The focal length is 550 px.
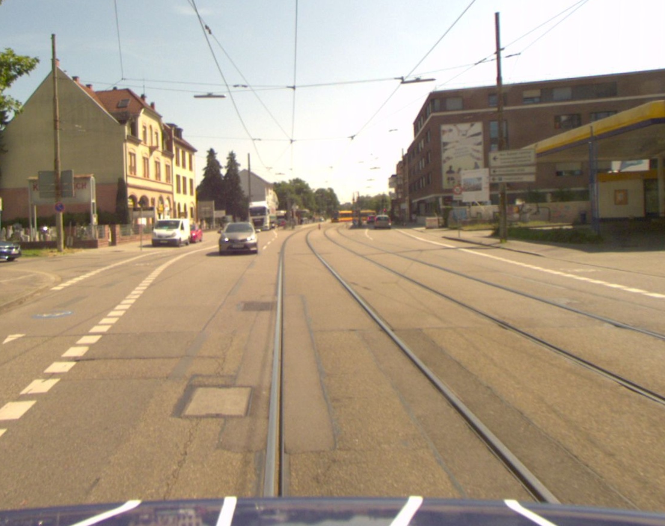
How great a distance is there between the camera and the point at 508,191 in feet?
243

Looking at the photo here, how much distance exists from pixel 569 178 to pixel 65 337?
7345 centimetres

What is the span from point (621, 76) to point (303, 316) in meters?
73.9

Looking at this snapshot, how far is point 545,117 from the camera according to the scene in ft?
238

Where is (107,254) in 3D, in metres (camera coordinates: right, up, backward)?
(-11.58, 0.37, -26.19)

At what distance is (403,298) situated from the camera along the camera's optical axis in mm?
11045

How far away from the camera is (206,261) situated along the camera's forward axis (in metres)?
21.3

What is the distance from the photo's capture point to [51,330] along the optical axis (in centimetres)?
822

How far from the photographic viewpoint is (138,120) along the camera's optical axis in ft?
163

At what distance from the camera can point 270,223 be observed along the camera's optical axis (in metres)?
71.0

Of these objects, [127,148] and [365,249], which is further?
[127,148]

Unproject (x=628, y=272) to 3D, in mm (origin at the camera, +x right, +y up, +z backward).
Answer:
(7228, -175, -15671)

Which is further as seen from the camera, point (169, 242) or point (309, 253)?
point (169, 242)

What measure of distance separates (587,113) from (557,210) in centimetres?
2864

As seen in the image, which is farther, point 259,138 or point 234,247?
point 259,138

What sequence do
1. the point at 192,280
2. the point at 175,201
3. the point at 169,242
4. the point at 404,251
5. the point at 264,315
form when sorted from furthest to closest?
the point at 175,201
the point at 169,242
the point at 404,251
the point at 192,280
the point at 264,315

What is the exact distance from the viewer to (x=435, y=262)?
1886 cm

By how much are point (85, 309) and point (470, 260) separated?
12968 millimetres

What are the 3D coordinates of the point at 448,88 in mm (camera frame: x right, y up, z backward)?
(14029, 22712, -73580)

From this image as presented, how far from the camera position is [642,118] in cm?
2472

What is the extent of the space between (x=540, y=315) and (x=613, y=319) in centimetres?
95

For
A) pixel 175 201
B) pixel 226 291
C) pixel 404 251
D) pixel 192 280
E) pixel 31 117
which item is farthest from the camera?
pixel 175 201

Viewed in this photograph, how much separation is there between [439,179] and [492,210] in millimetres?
21428
